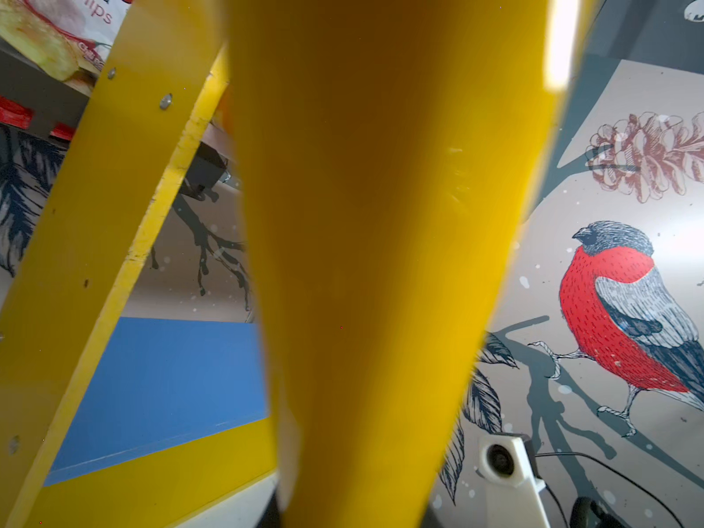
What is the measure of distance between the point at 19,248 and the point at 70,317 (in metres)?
0.358

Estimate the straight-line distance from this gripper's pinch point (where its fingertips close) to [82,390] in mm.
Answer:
212

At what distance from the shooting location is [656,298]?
54.0cm

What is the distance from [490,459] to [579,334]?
0.450m

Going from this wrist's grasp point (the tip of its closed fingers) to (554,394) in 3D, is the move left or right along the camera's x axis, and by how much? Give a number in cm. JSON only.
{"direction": "right", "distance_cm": 39.1}

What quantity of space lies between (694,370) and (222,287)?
94.5cm

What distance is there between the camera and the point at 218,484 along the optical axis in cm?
41.9

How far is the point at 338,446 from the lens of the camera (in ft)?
0.190

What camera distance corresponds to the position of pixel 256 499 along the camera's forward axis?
0.445 meters

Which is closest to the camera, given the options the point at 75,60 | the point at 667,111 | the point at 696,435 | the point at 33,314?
the point at 33,314

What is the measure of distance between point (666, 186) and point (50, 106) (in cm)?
89.5

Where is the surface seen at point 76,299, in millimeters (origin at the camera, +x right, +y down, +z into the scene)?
(-198, 24, 209)

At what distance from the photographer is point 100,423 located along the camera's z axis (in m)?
0.262

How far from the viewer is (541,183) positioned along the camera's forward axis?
0.627m

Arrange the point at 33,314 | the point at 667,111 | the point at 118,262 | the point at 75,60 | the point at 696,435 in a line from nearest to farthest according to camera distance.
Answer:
1. the point at 118,262
2. the point at 33,314
3. the point at 75,60
4. the point at 696,435
5. the point at 667,111

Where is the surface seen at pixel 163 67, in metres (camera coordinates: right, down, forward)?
(-0.135, -0.132, 0.207)

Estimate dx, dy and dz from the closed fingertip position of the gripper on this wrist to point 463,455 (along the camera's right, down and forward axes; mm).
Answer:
(237, 327, 545)

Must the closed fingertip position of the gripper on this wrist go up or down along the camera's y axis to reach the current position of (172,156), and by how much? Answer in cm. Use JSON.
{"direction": "up", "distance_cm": 11.1}

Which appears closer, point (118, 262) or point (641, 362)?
point (118, 262)

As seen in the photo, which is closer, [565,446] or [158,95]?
[158,95]

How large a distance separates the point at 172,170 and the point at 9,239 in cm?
43.9

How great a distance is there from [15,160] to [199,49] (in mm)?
400

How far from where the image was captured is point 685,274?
0.528 m

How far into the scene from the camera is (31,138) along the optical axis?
382 millimetres

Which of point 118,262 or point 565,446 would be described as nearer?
point 118,262

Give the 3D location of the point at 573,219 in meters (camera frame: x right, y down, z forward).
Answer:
(0.440, -0.083, 0.599)

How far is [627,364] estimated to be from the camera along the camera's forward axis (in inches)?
21.56
